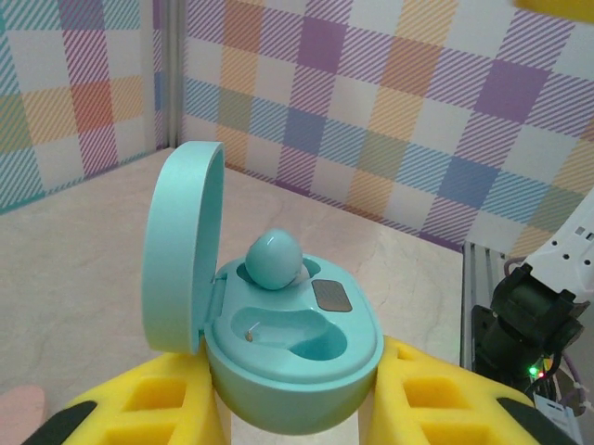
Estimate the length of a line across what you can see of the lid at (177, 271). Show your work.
Physical size ≈ 4.1 cm
Edges: (169, 351), (192, 142)
Apparent size = √((192 - 169)² + (351 - 142)²) = 210 px
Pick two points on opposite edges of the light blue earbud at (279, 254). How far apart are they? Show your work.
Physical size ≈ 1.4 cm
Edges: (254, 281), (295, 239)
Apparent size = √((295 - 254)² + (281 - 239)²) = 59 px
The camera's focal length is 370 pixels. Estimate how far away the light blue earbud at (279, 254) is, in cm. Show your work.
Distance = focal length · physical size / apparent size = 370 · 1.4 / 59 = 8.8 cm
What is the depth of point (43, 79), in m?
0.593
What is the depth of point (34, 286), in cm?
46.3
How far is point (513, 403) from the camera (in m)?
0.061
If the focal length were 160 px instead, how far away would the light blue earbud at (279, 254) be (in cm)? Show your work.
Distance = focal length · physical size / apparent size = 160 · 1.4 / 59 = 3.8 cm
